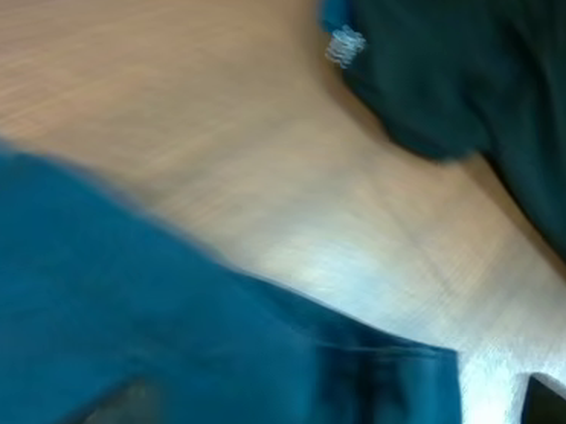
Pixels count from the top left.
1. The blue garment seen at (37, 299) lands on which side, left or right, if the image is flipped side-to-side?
right
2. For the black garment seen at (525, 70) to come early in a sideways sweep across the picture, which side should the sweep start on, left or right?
right
